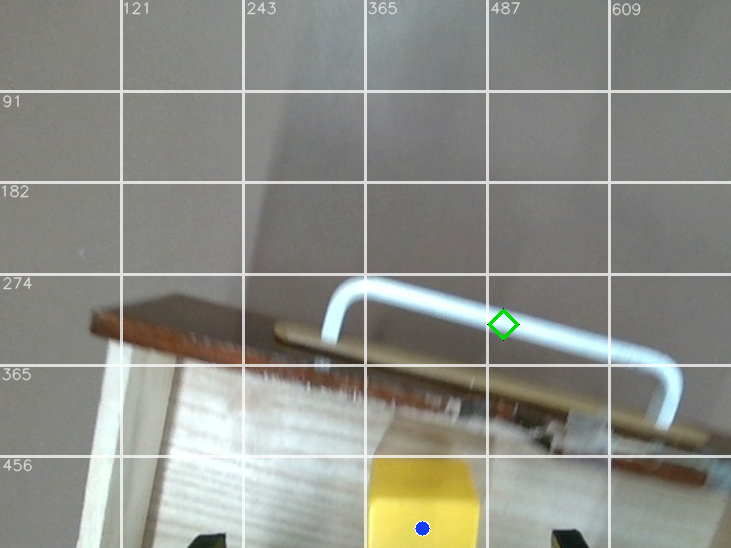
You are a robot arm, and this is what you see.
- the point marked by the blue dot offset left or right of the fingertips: right 1.0 centimetres
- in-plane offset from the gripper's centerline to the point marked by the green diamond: right 4.5 centimetres, up 5.8 centimetres
